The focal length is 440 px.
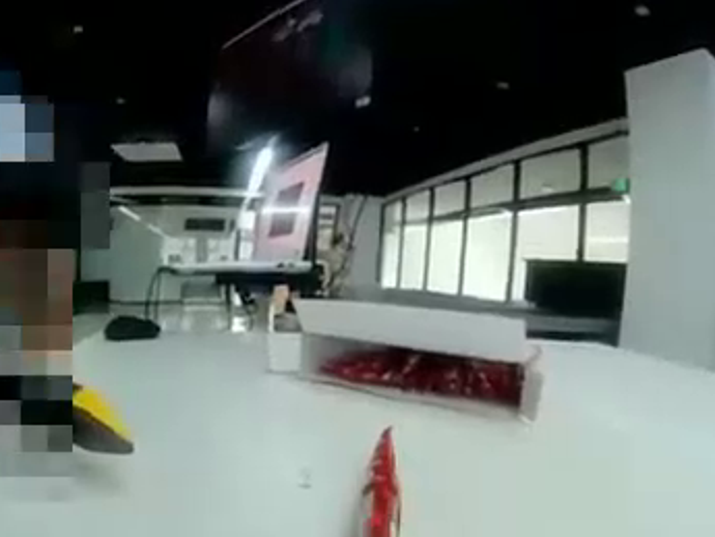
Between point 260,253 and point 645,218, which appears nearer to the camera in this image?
point 260,253

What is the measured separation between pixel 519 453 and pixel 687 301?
7.990ft

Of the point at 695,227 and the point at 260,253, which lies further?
the point at 695,227

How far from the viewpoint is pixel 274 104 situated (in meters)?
0.91

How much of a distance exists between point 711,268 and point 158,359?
255.4cm

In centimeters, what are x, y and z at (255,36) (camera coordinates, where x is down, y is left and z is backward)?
(-60.4, 25.8, -98.6)

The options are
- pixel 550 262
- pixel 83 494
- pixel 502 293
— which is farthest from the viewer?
pixel 502 293

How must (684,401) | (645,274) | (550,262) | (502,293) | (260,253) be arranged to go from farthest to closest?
(502,293) → (550,262) → (645,274) → (260,253) → (684,401)

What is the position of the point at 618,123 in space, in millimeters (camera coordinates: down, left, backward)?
(-1197, -1919, -2766)

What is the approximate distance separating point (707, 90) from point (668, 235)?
960 millimetres

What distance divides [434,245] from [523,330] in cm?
498.6

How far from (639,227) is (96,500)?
2.90 m

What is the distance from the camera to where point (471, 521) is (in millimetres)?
176

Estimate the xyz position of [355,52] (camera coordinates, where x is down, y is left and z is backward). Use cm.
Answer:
(-41.3, 0.8, -75.9)

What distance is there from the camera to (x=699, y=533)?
0.14 m

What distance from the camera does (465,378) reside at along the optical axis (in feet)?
1.33

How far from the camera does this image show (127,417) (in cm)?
28.7

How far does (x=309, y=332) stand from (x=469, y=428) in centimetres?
21.9

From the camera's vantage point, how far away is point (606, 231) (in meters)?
3.06

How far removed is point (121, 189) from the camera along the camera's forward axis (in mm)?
4892

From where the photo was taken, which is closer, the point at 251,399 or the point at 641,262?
the point at 251,399

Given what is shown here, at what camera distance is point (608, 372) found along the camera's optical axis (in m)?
0.60

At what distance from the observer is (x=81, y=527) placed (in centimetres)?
13.7
